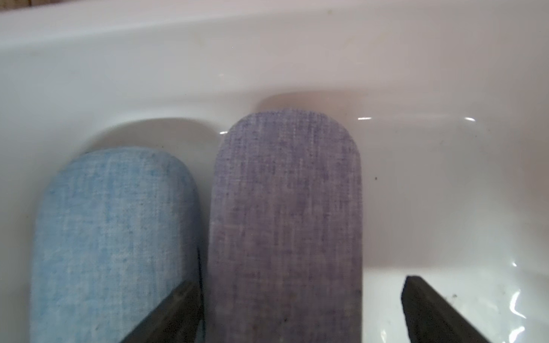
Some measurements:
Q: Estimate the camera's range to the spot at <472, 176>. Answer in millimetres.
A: The range from the camera to the spot at <472, 176> is 118 millimetres.
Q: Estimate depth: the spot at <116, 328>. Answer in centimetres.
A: Seen from the camera, the spot at <116, 328> lies at a depth of 9.5 centimetres.
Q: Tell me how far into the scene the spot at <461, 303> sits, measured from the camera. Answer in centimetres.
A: Seen from the camera, the spot at <461, 303> lies at a depth of 12.5 centimetres.
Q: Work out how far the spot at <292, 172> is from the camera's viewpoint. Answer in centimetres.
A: The spot at <292, 172> is at a depth of 9.2 centimetres.
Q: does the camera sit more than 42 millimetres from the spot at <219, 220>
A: yes
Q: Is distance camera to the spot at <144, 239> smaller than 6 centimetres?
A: no
